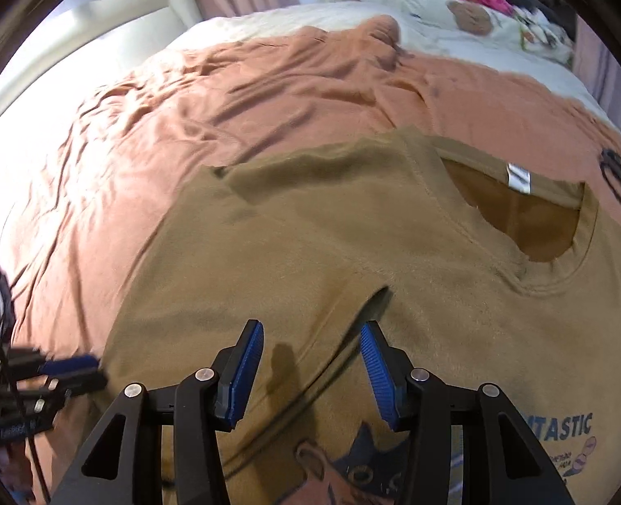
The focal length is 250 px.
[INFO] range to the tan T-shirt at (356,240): 16.5 centimetres
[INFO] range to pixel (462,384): 10.9 centimetres
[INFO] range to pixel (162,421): 5.8 centimetres
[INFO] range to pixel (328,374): 12.3 centimetres
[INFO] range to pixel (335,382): 12.2 centimetres
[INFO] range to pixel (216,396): 6.6 centimetres
